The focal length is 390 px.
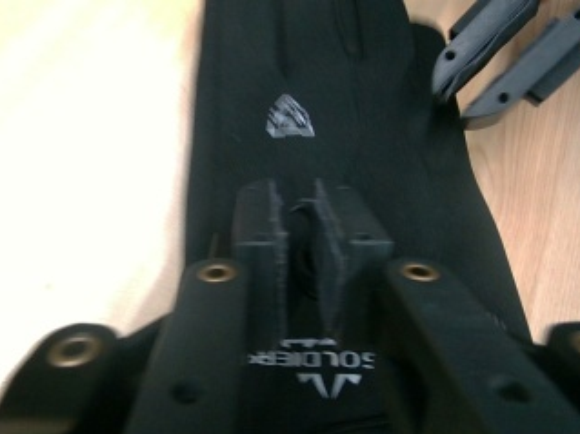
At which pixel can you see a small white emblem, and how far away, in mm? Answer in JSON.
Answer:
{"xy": [290, 117], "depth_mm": 165}

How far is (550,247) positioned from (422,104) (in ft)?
0.260

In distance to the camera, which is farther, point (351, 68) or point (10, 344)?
point (351, 68)

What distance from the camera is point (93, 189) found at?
0.141 metres

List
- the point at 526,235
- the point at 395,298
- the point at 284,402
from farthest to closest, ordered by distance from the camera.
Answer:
the point at 526,235, the point at 284,402, the point at 395,298

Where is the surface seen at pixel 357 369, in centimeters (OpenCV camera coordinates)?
(2.0, 4.6, 12.0)

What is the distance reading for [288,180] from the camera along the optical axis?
0.496 ft

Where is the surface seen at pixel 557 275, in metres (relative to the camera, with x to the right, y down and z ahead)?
(0.105, 0.023, 0.162)

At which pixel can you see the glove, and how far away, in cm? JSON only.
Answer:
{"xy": [335, 137], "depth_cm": 16.5}

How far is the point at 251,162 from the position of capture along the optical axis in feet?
0.507

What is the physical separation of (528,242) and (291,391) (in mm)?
115

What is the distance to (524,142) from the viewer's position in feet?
0.619

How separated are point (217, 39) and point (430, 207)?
0.384 feet

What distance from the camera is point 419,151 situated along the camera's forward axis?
169 millimetres

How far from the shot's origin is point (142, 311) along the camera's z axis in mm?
127

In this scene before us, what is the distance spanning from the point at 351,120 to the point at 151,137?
0.083 m

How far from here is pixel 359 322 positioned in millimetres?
82

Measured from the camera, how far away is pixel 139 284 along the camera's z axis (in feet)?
0.428

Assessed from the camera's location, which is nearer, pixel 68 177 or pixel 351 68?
pixel 68 177
